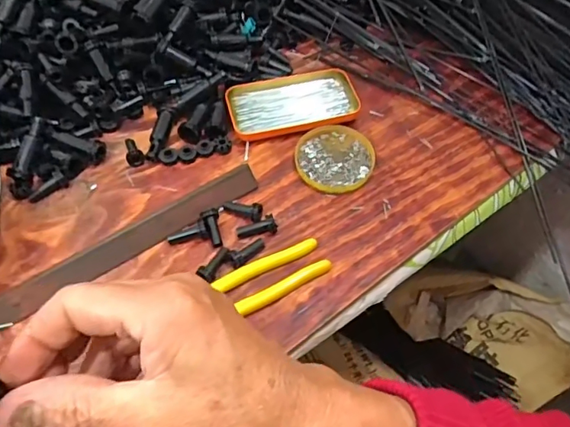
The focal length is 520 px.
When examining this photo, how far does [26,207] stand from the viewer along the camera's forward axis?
20.76 inches

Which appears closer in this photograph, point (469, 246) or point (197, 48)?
point (197, 48)

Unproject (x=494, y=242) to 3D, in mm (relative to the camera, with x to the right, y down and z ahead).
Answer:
(501, 69, 1214)

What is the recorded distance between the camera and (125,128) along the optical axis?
585 millimetres

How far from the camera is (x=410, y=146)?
571 mm

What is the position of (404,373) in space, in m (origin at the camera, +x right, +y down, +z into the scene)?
(0.269, 0.359, 1.147)

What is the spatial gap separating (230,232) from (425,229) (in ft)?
0.633

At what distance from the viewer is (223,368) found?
210 millimetres

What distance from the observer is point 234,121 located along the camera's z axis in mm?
572

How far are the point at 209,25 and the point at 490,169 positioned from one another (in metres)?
0.374

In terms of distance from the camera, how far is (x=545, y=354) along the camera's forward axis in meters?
1.132

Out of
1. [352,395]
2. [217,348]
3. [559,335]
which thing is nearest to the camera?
[217,348]

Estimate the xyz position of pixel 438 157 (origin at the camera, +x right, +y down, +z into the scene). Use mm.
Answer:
(171, -63, 568)

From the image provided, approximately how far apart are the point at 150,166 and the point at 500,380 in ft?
3.082

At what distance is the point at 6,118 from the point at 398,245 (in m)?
0.428

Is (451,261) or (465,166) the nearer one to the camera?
(465,166)

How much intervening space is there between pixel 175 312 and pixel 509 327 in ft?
3.603

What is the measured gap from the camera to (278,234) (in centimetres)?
50.8

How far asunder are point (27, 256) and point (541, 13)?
610 mm

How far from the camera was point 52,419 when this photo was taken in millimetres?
208

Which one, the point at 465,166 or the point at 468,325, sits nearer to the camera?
the point at 465,166

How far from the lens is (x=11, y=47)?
57.1 cm

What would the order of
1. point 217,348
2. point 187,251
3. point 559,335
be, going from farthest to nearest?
1. point 559,335
2. point 187,251
3. point 217,348
